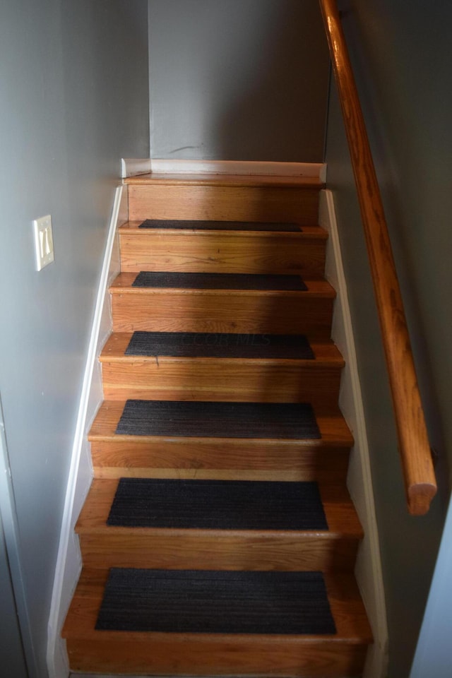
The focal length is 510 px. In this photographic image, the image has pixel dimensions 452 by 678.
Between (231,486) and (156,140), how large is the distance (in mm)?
2273

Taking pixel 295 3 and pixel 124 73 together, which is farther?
pixel 295 3

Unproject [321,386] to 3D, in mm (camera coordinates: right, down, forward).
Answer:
(335, 167, 1787)

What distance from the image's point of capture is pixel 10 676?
1.22 meters

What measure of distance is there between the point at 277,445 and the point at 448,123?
100cm

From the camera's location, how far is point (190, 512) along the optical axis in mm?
1515

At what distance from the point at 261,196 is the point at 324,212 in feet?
1.02

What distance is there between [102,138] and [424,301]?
1307mm

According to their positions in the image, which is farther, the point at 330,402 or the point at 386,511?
the point at 330,402

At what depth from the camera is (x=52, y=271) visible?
4.25 feet

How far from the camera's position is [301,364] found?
174cm

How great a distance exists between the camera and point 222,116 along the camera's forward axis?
3.08 m

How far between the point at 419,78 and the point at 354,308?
72 centimetres

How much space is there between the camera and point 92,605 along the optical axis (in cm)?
142

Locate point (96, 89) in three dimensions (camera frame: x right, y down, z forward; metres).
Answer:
(-0.45, -0.86, 1.76)

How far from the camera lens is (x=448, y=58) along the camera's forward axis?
1.05m

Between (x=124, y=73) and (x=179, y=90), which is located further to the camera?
(x=179, y=90)

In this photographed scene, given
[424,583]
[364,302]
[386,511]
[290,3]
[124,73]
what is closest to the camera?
[424,583]

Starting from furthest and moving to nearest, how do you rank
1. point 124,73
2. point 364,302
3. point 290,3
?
1. point 290,3
2. point 124,73
3. point 364,302

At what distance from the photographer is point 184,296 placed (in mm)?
1934

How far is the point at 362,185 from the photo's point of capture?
4.25ft

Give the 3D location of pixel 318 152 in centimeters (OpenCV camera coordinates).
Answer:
(57, -115, 313)

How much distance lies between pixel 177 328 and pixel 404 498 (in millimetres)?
1078
